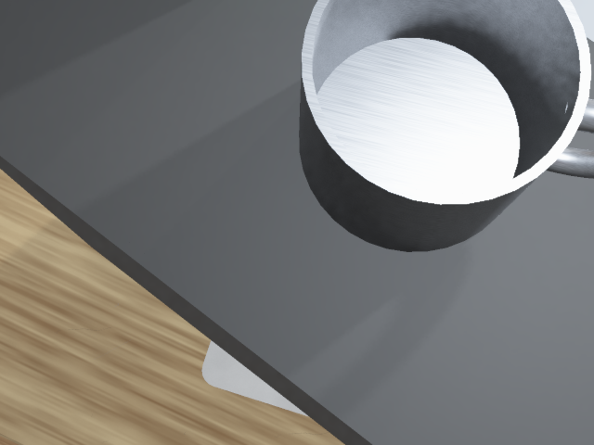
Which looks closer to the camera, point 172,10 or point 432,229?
point 432,229

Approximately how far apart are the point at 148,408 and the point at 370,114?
494mm

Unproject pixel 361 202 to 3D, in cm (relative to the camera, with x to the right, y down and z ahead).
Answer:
(2.0, -0.6, 30.0)

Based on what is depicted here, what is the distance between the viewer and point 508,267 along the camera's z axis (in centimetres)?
34.9

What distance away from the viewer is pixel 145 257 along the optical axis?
1.144 ft

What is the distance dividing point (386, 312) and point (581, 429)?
0.08 m

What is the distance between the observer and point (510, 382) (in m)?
0.34

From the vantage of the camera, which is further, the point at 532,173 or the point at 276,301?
the point at 276,301

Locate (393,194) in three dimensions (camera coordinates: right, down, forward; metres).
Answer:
(0.027, -0.008, 0.273)

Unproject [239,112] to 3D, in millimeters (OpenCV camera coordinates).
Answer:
(-21, -41, 360)

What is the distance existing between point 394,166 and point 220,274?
7.5cm

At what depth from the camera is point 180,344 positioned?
79.6cm

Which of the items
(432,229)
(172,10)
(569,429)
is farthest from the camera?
(172,10)

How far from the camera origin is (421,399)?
339 millimetres

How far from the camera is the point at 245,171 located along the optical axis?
35.5cm

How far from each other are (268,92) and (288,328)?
0.291ft

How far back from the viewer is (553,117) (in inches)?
12.03

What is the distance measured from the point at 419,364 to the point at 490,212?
2.74 inches

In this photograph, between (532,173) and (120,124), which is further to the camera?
(120,124)

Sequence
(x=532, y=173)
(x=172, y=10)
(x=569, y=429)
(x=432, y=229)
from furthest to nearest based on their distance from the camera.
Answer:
(x=172, y=10) → (x=569, y=429) → (x=432, y=229) → (x=532, y=173)

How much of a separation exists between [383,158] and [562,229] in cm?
7.0

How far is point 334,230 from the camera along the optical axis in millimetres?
351

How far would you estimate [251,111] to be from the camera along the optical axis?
0.36m
